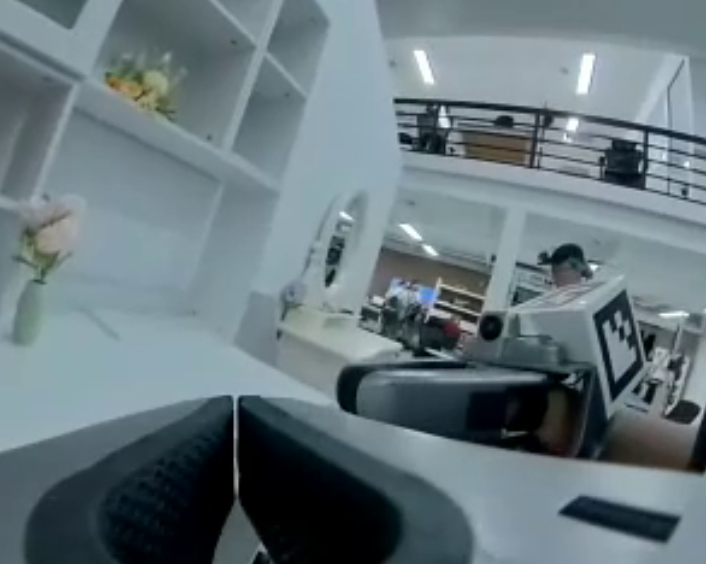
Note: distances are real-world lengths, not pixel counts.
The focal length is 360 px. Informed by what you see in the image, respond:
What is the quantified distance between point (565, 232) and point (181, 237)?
4603mm

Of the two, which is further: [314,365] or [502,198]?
[502,198]

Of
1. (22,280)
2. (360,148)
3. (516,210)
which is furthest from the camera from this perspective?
(516,210)

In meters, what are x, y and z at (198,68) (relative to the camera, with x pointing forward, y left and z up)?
(0.895, 0.432, 0.640)

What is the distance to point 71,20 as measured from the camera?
38.6cm

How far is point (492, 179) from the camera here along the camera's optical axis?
4479 millimetres

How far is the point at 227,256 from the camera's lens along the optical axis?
3.921 ft

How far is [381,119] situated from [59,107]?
90.17 inches

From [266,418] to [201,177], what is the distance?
1190 mm

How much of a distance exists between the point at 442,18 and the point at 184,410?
5951mm

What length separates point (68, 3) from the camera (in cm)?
36.9

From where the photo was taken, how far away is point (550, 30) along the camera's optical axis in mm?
4287

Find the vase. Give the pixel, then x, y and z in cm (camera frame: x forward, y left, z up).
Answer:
[27, 312], at (49.8, 58.3, -8.2)

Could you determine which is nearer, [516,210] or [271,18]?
[271,18]

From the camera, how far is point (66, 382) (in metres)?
0.49

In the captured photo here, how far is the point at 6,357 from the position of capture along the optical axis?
1.434ft

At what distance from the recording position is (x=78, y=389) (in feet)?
1.61

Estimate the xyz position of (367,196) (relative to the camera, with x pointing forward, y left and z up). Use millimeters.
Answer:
(2342, -105, 544)
